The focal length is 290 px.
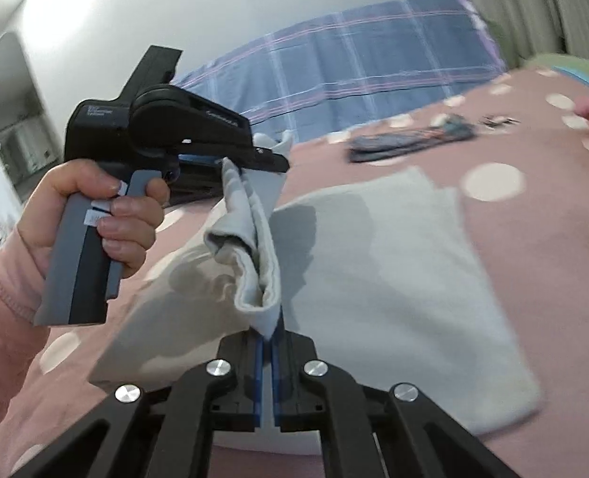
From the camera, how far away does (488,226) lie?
20.3cm

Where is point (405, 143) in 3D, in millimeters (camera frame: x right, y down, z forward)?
(161, -134, 380)

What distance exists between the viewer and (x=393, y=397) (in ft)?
0.23

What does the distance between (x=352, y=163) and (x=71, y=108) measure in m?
1.94

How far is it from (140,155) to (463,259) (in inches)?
8.99

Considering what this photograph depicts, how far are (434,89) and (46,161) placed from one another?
4310mm

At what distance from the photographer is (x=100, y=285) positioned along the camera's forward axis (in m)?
0.13

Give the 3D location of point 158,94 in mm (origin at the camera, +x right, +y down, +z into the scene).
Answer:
(-74, -82, 136)

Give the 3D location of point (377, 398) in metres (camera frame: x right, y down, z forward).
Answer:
(0.026, 0.048, 0.076)

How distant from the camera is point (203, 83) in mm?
1121

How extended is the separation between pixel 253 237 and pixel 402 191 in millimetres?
202

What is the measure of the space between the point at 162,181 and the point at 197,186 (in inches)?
3.07

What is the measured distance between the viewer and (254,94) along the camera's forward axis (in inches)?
41.12

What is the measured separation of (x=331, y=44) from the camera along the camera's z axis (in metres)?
0.95

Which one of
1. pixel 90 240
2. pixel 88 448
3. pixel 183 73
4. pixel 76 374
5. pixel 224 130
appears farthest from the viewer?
pixel 183 73

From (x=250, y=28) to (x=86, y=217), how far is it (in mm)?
1338

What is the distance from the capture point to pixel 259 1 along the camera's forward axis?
100.0cm

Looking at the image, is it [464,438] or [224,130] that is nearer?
[464,438]

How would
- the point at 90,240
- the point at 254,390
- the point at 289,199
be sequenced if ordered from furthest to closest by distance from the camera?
the point at 289,199, the point at 90,240, the point at 254,390

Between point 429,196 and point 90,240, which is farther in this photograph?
point 429,196

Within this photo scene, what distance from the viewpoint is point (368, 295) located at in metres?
0.18

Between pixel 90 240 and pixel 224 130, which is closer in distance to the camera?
pixel 90 240

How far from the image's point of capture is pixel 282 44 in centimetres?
99.9
